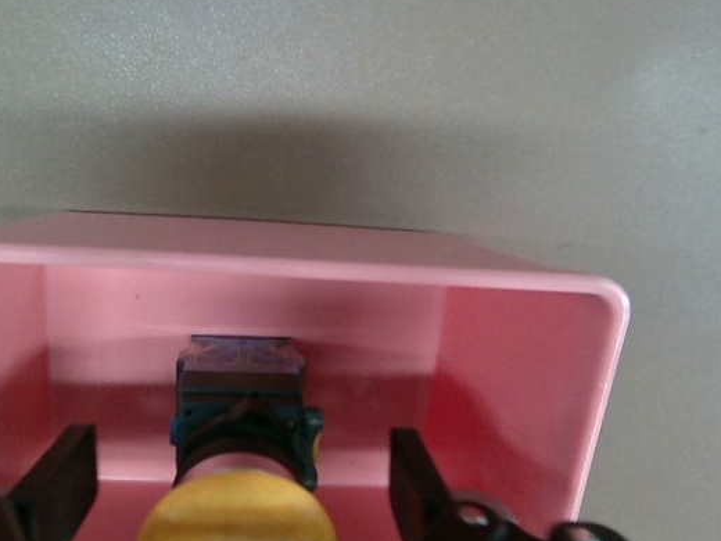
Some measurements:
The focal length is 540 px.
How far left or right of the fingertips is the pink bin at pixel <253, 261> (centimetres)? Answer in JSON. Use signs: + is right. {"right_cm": 0.5}
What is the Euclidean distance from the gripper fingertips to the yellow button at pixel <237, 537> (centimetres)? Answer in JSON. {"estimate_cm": 6.6}
